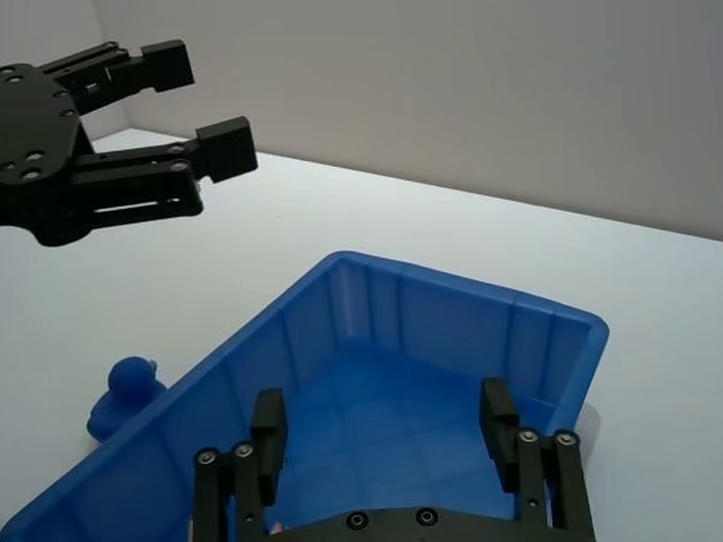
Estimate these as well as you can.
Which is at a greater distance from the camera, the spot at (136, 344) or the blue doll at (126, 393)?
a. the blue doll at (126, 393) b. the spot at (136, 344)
b
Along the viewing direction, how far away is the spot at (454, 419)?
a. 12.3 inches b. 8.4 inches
a
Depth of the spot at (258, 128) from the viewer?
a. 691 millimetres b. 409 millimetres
a
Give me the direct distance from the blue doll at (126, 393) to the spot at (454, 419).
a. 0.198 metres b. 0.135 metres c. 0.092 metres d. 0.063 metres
a
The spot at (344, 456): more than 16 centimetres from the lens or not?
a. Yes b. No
a
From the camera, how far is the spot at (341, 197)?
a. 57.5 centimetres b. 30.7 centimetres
a
